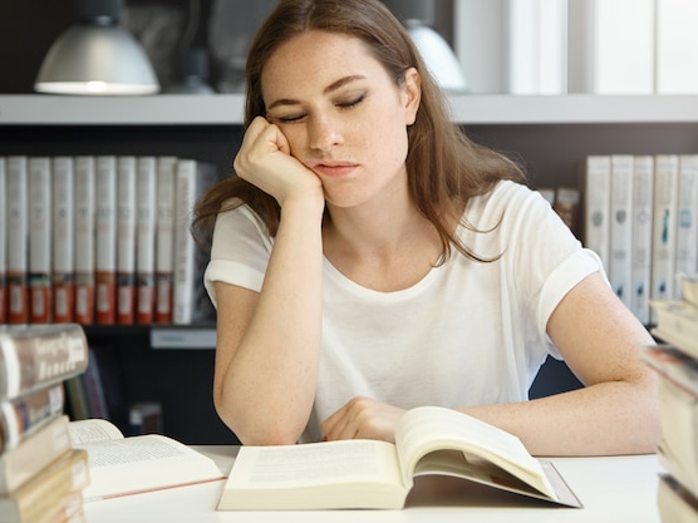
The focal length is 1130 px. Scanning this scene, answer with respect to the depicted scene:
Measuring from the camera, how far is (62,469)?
0.91 m

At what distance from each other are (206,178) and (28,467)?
71.0 inches

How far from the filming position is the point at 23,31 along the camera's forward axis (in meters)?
2.88

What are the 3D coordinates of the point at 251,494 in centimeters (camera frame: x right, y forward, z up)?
(-9, 109, -22)

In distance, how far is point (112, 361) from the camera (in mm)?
2768

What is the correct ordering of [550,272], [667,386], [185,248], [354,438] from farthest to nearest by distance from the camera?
1. [185,248]
2. [550,272]
3. [354,438]
4. [667,386]

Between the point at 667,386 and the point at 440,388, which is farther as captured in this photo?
the point at 440,388

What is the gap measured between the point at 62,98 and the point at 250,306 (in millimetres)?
989

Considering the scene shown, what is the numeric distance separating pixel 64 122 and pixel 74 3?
28 cm

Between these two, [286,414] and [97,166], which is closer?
[286,414]

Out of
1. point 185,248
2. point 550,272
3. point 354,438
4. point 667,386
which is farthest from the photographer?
point 185,248

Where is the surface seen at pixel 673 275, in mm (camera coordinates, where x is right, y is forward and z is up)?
(706, 2464, -30)

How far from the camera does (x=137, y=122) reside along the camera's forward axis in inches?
94.1

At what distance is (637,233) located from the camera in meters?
2.46

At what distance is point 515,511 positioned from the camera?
3.52 feet

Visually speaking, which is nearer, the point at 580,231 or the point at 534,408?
the point at 534,408

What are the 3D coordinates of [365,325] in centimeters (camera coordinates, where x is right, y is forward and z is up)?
(3, 172, -10)

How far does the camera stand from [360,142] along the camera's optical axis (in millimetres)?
1592

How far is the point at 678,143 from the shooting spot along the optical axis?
2.69 m

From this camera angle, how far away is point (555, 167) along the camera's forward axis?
2.74 meters

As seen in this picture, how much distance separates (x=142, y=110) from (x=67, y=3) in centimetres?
66

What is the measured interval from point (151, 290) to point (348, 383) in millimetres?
953

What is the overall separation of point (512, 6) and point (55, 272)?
4.54 feet
